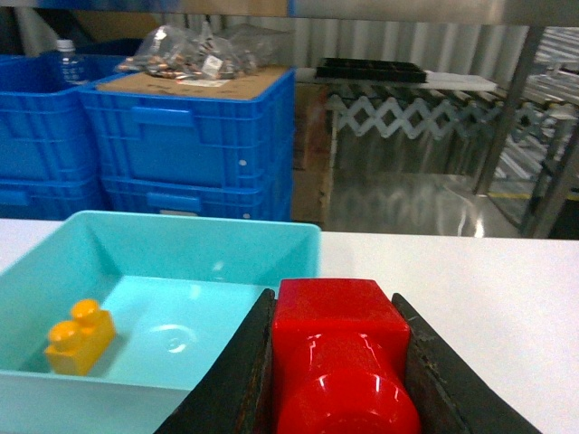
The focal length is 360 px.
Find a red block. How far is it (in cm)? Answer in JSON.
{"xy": [340, 353], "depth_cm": 7.6}
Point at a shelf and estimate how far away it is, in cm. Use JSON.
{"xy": [509, 108], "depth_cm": 117.8}
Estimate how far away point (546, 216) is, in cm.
99.1
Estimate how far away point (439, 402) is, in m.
0.065
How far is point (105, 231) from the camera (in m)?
0.474
